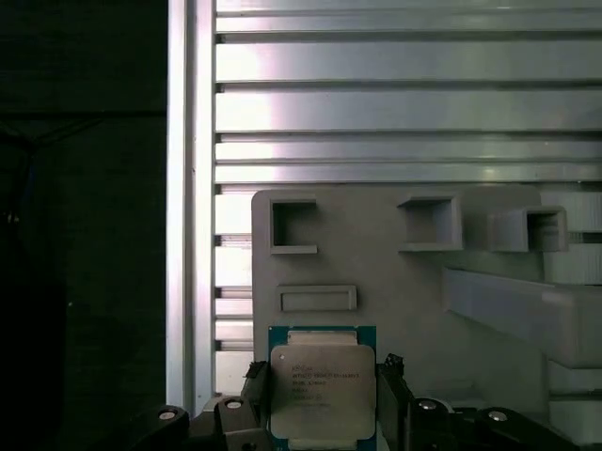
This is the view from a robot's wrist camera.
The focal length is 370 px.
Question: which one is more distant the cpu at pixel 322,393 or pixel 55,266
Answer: Pixel 55,266

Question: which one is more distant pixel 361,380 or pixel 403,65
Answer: Pixel 403,65

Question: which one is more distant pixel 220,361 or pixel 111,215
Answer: Pixel 111,215

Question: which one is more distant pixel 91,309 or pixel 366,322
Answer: Pixel 91,309

